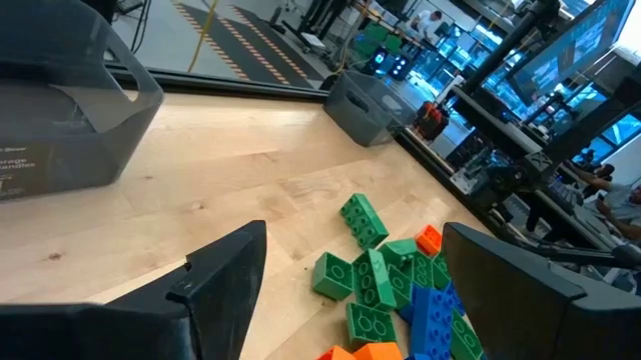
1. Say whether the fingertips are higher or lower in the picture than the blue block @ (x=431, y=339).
higher
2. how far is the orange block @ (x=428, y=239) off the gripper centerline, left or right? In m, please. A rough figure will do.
right: 0.13
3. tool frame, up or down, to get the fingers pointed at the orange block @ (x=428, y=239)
down
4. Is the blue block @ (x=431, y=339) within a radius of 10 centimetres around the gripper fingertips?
no
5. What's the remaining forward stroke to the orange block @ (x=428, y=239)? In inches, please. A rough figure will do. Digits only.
12
